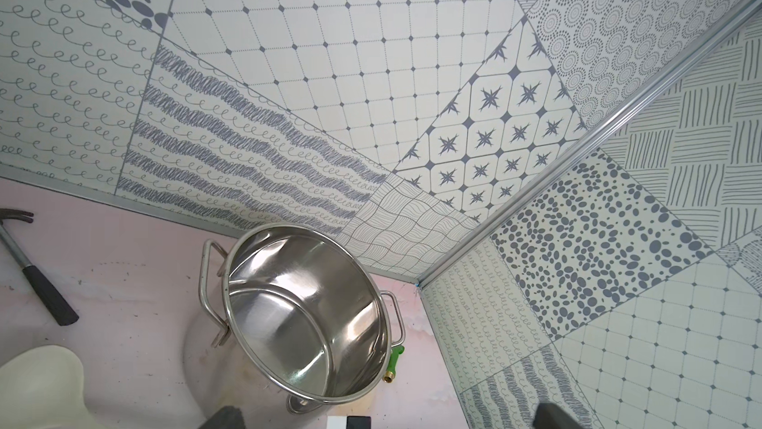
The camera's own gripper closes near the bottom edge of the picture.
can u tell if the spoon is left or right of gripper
Left.
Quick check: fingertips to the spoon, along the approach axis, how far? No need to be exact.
Around 135 mm.
